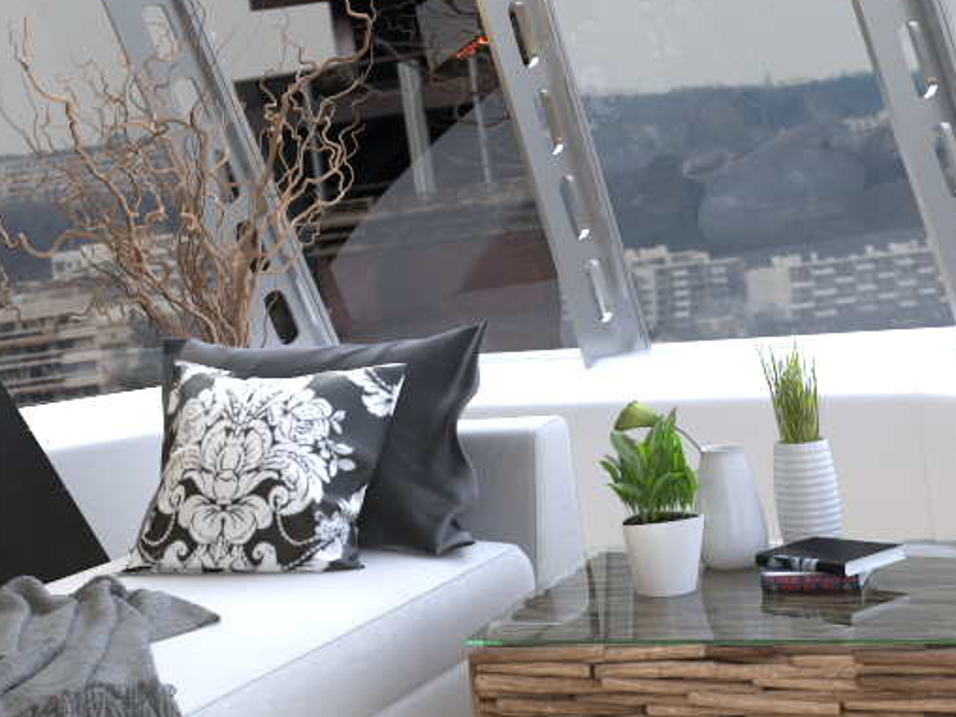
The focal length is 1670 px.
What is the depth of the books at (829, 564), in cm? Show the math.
Edge pixels: (755, 558), (903, 558)
True size ≈ 29.3 cm
Apparent size = 903 - 755 = 148 px
Distance from the camera = focal length * true size / apparent size = 1670 * 29.3 / 148 = 330.6 cm
